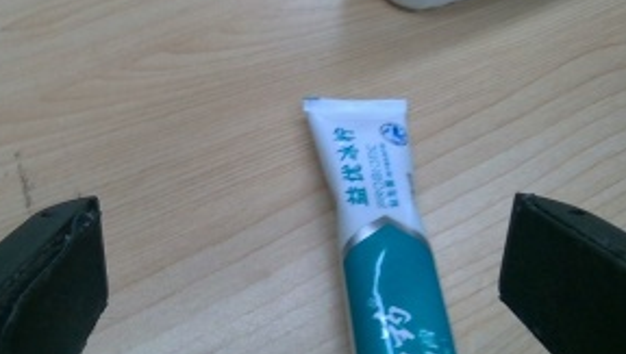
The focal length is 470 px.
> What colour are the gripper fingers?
Black
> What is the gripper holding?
The gripper isn't holding anything; its jaws are open.
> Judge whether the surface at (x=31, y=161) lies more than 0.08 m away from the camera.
Yes.
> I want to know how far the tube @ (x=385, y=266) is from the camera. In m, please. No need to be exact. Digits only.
0.16
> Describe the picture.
A white and teal tube lies on a light wood-grain surface between two black gripper fingers, with part of another object at the top edge.
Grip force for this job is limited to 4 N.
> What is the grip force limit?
4 N
